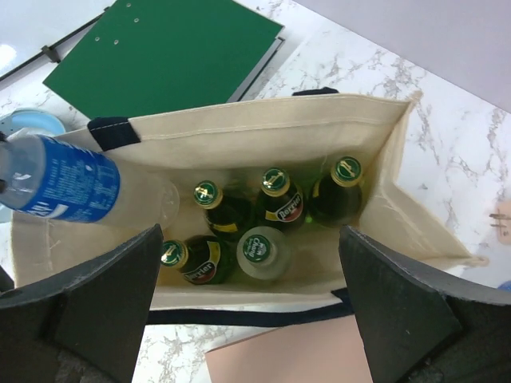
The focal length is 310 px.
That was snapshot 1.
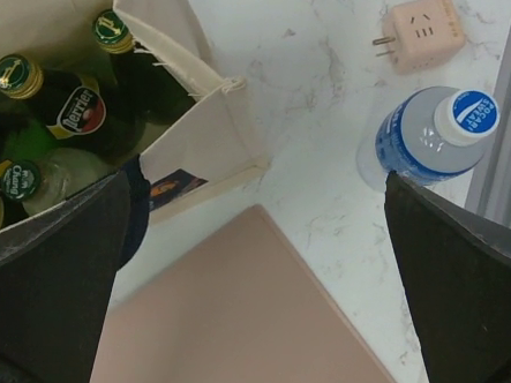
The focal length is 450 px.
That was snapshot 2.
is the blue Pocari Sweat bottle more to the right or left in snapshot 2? Right
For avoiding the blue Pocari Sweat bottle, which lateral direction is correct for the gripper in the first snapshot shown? Right
